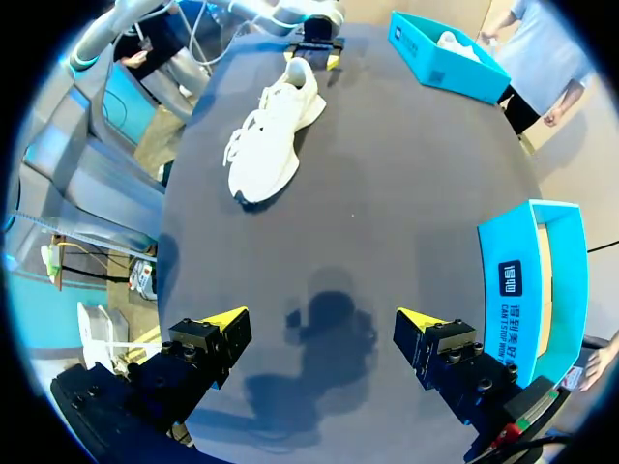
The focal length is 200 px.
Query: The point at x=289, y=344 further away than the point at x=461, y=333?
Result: Yes
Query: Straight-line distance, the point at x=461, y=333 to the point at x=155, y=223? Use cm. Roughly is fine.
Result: 90
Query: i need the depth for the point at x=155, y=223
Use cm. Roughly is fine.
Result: 60
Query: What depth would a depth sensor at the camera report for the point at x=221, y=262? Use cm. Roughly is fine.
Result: 32
